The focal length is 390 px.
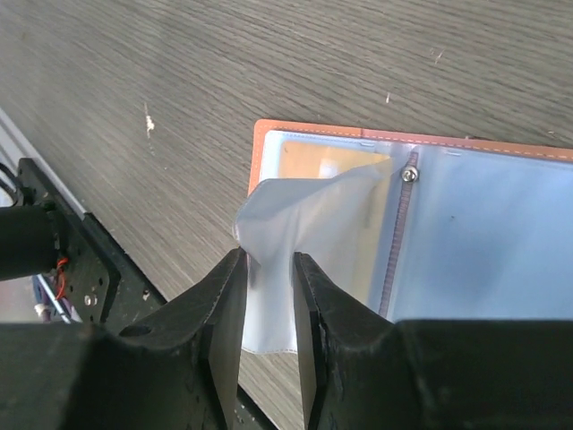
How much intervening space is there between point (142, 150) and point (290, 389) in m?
0.180

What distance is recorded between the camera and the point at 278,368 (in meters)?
0.204

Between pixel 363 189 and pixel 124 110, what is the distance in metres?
0.199

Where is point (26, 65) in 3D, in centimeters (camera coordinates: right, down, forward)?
(-26.2, -15.0, 37.9)

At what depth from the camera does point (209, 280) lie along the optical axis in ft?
0.355

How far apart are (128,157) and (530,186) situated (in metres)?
0.247

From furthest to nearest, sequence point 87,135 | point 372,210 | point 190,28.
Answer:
point 87,135
point 190,28
point 372,210

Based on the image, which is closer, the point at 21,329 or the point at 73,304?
the point at 21,329

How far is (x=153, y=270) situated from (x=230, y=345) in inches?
6.98

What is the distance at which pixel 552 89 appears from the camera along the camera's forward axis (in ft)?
0.404

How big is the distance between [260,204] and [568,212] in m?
0.101

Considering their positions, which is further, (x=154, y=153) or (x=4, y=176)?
(x=4, y=176)

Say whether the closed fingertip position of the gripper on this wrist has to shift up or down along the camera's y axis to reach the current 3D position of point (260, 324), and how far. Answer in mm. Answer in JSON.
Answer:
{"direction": "down", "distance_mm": 28}

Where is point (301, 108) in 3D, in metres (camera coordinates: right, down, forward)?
(0.007, -0.050, 0.181)

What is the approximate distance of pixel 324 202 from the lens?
155mm

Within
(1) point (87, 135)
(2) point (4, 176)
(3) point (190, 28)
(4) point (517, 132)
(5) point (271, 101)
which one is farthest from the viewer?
(2) point (4, 176)

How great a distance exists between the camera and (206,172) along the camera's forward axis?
0.226 metres

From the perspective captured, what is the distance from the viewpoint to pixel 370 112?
16.1 centimetres

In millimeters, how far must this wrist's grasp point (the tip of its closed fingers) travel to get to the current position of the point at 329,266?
29

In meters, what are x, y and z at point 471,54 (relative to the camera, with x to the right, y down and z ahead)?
(0.064, -0.056, 0.136)

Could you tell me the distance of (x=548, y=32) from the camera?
123mm

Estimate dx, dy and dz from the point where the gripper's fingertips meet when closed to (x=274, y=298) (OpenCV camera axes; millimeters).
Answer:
(3, 16, 7)

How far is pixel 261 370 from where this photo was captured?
0.212m

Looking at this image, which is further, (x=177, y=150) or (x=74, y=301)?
(x=74, y=301)

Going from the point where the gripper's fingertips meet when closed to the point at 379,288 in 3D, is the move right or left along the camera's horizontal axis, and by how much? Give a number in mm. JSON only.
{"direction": "right", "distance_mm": 45}

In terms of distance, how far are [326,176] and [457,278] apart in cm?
6.7

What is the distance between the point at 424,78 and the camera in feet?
0.480
